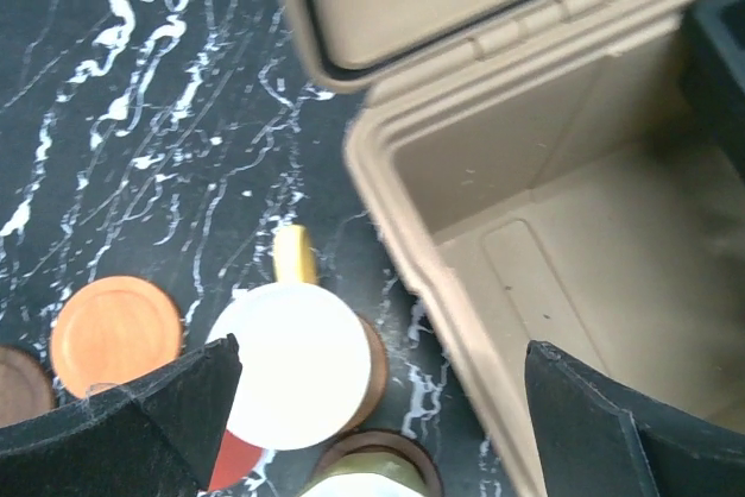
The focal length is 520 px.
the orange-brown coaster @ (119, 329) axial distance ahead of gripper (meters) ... 0.127
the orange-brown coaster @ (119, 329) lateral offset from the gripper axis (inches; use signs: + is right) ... -7.4
